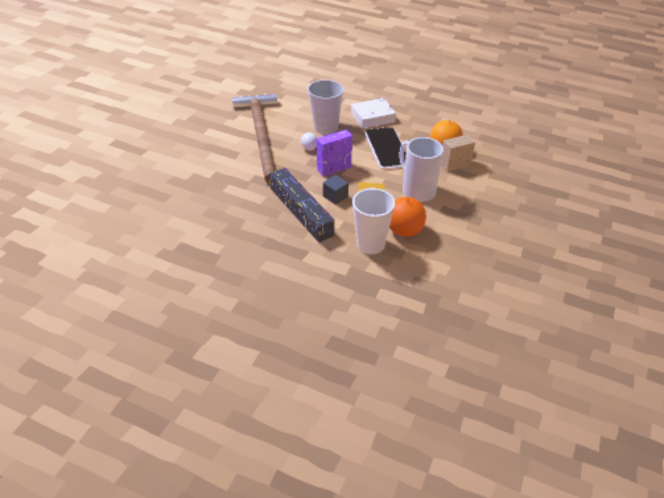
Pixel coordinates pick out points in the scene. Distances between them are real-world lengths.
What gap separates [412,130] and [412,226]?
0.40 m

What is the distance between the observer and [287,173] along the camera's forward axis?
123.3 centimetres

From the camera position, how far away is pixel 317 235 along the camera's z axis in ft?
3.74

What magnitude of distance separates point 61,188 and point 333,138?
0.58 meters

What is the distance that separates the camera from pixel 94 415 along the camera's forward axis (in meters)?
0.89

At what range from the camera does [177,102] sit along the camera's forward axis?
150.9 centimetres

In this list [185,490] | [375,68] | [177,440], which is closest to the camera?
[185,490]

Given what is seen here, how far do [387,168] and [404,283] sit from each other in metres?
0.34

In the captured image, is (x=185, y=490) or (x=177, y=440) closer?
(x=185, y=490)

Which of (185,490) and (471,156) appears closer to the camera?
(185,490)

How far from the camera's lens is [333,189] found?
1206 mm

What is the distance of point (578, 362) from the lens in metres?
0.95

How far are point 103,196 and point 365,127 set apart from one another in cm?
61.3

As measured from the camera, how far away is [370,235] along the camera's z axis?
108.5 centimetres

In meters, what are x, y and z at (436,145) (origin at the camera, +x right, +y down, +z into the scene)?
(0.216, -0.213, 1.206)

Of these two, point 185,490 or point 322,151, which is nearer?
point 185,490

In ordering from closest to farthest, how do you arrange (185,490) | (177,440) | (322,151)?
(185,490) → (177,440) → (322,151)

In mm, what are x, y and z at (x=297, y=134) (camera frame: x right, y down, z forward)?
(-81, -275, 1414)

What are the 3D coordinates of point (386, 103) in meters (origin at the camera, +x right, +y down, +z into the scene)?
(0.136, -0.362, 1.464)

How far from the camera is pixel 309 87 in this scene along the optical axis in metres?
1.37

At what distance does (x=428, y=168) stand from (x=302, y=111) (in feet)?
1.46

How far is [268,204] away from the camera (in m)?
1.23

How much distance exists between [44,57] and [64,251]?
79.9cm
